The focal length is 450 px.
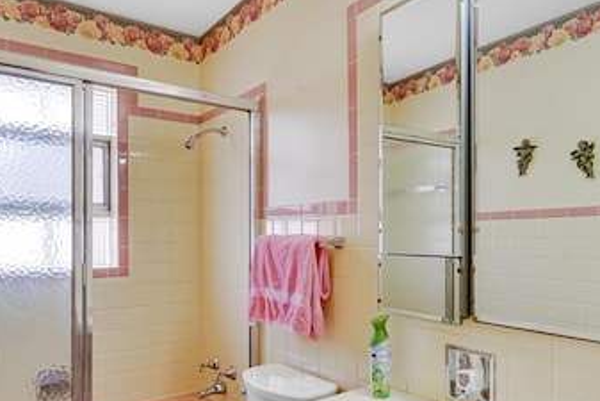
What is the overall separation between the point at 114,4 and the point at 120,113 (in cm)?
52

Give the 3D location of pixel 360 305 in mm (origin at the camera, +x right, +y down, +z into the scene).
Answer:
(210, 361, 1467)

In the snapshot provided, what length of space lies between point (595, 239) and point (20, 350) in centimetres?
181

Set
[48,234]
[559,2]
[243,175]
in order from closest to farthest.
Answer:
1. [559,2]
2. [48,234]
3. [243,175]

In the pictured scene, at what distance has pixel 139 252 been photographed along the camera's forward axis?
96.5 inches

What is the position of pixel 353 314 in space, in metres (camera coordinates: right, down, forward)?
(0.19, 0.40, 1.49)

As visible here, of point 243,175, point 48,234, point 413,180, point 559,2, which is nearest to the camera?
point 559,2

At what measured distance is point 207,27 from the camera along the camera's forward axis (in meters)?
2.64

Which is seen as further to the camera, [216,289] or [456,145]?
[216,289]

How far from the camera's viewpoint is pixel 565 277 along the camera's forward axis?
0.91 meters

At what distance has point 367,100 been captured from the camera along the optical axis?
5.03 feet

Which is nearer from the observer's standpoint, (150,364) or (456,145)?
(456,145)

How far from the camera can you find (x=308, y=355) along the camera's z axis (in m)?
1.70

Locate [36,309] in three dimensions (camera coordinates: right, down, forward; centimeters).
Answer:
(-93, 40, 164)

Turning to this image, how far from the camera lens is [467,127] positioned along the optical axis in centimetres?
116

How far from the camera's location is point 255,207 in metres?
2.19

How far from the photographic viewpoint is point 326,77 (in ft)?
5.70

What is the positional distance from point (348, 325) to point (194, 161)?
4.94 ft

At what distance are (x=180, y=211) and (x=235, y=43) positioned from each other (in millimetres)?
933

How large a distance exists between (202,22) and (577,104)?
209 cm

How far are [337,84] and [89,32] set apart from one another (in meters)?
1.49

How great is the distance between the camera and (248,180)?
2222 mm
